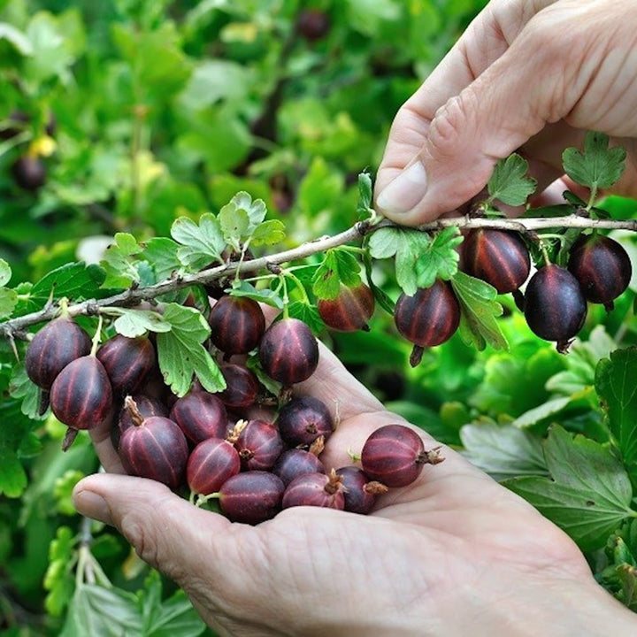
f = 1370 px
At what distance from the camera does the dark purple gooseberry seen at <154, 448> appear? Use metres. 0.392 metres
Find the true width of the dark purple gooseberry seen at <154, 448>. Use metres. 0.020 metres
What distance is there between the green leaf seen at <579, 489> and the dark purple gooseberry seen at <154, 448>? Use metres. 0.133 metres
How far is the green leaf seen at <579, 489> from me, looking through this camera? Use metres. 0.425 metres
